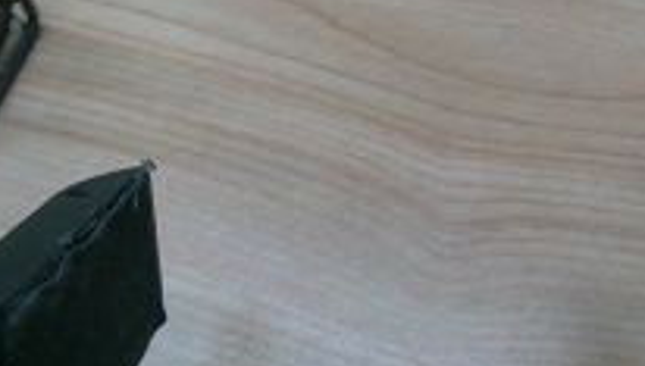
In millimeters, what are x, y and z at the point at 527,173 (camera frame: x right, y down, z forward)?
(41, -2, 133)

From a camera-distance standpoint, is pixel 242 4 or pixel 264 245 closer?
pixel 264 245

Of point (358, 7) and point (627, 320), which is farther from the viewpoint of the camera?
point (358, 7)

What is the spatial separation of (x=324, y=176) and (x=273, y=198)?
11 mm

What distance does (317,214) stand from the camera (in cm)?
13.3

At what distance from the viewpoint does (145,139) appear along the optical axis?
5.63 inches

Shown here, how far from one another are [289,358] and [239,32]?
0.073 meters

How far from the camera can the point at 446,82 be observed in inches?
5.65

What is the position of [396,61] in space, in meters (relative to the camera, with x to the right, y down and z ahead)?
(0.016, -0.027, 0.147)

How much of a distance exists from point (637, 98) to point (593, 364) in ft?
0.190

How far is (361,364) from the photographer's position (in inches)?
4.70

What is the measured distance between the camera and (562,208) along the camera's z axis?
0.129 m

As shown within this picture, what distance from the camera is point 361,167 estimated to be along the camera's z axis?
5.37 inches

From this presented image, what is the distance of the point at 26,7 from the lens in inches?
5.98

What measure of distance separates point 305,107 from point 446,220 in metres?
0.038

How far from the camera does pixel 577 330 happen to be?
0.390 ft

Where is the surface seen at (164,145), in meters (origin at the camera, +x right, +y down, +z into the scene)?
(-0.032, -0.008, 0.142)

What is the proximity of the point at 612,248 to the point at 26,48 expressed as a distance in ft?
0.425

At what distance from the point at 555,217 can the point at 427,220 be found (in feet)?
0.081

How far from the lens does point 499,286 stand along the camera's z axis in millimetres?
123

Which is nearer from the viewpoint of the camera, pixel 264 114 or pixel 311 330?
pixel 311 330
